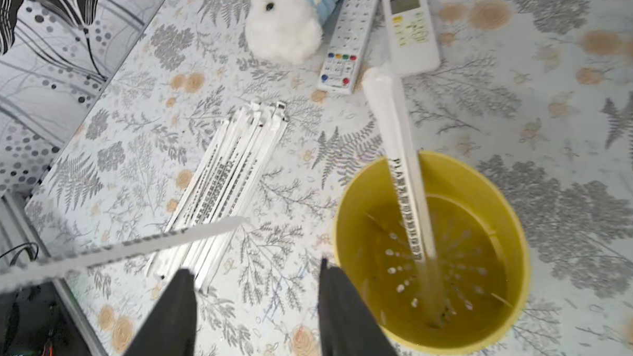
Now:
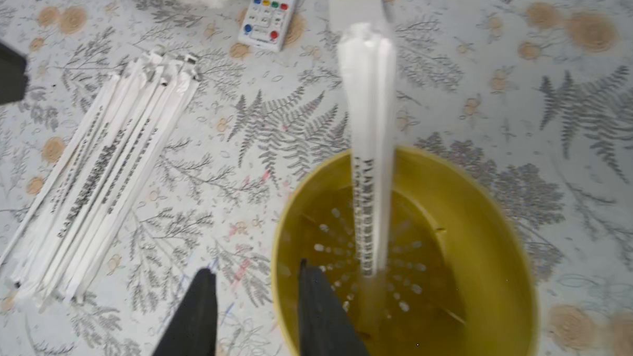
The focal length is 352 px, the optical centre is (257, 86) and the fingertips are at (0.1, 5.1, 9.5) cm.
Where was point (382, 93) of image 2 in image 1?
[396, 116]
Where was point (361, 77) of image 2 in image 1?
[379, 105]
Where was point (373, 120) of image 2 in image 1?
[394, 136]
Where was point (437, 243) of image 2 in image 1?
[492, 246]
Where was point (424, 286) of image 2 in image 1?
[485, 286]
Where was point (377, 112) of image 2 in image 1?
[396, 131]
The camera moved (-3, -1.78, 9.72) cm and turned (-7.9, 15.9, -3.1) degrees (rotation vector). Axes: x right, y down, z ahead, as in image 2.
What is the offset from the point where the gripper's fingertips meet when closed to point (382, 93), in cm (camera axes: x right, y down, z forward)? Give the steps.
In image 1: (396, 116)
Lens distortion: small
Without the rotation = (396, 116) rotated by (7.9, -15.9, 3.1) degrees = (291, 71)
Disparity in x = 291 − 382 = -91 px
Pixels from centre = 291 − 257 = 34 px
Depth = (focal length × move right − pixels from centre × move ahead) ÷ disparity = (352 × (-3) − 34 × 9.72) ÷ (-91) = (-1056 − 330.48) ÷ (-91) = -1386.48 ÷ (-91) = 15.2 cm
Right of the camera = (x − centre x) × depth ÷ focal length = (382 − 257) × 15.2 ÷ 352 = 5.4 cm
Down from the camera = (y − centre y) × depth ÷ focal length = (93 − 86) × 15.2 ÷ 352 = 0.3 cm
Offset = (right, down, depth) − fingertips = (5.4, 0.3, 15.2) − (0.1, 5.1, 9.5) = (5.3, -4.8, 5.7) cm
Would the fingertips close on that exact spot? no
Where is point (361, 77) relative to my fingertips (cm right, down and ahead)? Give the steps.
In image 1: (379, 105)
Lens distortion: small
Without the rotation = (379, 105) rotated by (7.9, -15.9, 3.1) degrees = (277, 60)
Disparity in x = 277 − 361 = -84 px
Pixels from centre = 277 − 257 = 20 px
Depth = (focal length × move right − pixels from centre × move ahead) ÷ disparity = (352 × (-3) − 20 × 9.72) ÷ (-84) = (-1056 − 194.4) ÷ (-84) = -1250.4 ÷ (-84) = 14.9 cm
Right of the camera = (x − centre x) × depth ÷ focal length = (361 − 257) × 14.9 ÷ 352 = 4.4 cm
Down from the camera = (y − centre y) × depth ÷ focal length = (77 − 86) × 14.9 ÷ 352 = -0.4 cm
Offset = (right, down, depth) − fingertips = (4.4, -0.4, 14.9) − (0.1, 5.1, 9.5) = (4.3, -5.5, 5.4) cm
Would the fingertips close on that exact spot? no
